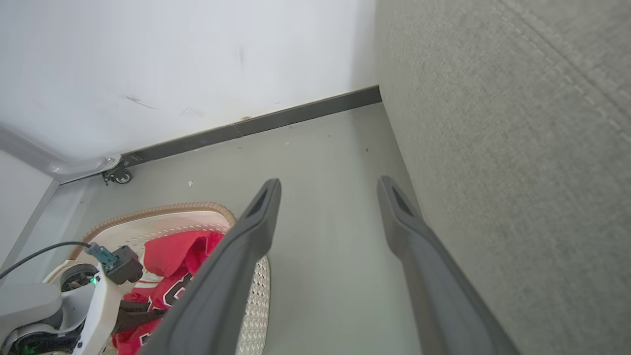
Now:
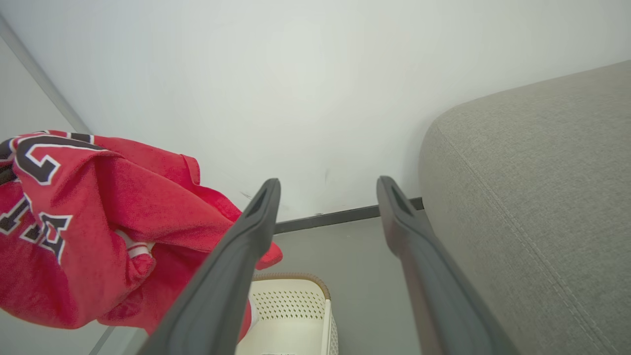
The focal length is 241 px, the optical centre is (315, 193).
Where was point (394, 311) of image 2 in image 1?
[339, 234]
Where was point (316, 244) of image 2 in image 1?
[246, 158]
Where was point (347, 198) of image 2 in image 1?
[281, 92]
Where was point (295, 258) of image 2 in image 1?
[219, 179]
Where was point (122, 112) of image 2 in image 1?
out of view
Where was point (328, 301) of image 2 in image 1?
hidden
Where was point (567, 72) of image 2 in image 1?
out of view
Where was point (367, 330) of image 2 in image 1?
[305, 259]
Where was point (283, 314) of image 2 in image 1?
hidden
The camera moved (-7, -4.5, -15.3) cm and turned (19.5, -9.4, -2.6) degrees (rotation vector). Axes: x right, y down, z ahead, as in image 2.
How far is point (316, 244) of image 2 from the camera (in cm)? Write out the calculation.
In image 1: (246, 158)
Lens distortion: small
Corrected for the turn = (246, 158) rotated by (-19.5, 9.4, 2.6) degrees = (287, 239)
Parallax in x = 287 - 316 = -29 px
Pixels from centre = 287 - 315 = -28 px
Depth = (focal length * move right - pixels from centre * move ahead) / parallax = (241 * (-7) - (-28) * (-15.3)) / (-29) = (-1687 - 428.4) / (-29) = -2115.4 / (-29) = 72.9 cm
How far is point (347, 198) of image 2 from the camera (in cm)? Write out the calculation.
In image 1: (281, 92)
Lens distortion: small
Corrected for the turn = (281, 92) rotated by (-19.5, 9.4, 2.6) degrees = (325, 179)
Parallax in x = 325 - 347 = -22 px
Pixels from centre = 325 - 315 = 10 px
Depth = (focal length * move right - pixels from centre * move ahead) / parallax = (241 * (-7) - 10 * (-15.3)) / (-22) = (-1687 - (-153)) / (-22) = -1534 / (-22) = 69.7 cm
